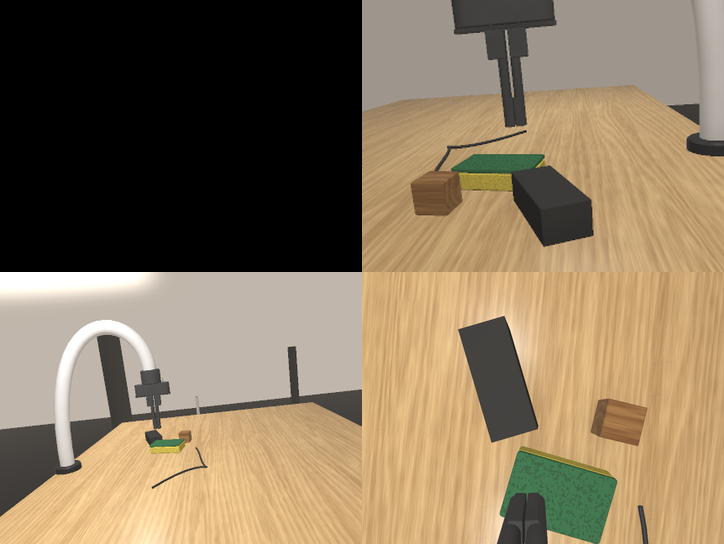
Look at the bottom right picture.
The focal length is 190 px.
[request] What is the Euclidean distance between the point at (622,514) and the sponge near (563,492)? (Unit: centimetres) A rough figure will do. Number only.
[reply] 9
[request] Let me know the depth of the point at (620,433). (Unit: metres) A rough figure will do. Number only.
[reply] 0.20
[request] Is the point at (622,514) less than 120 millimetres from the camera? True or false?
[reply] False.
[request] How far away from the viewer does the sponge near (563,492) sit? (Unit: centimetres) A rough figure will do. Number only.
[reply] 21
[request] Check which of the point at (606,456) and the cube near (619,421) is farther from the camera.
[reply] point at (606,456)
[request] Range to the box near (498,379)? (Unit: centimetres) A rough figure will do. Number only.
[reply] 20
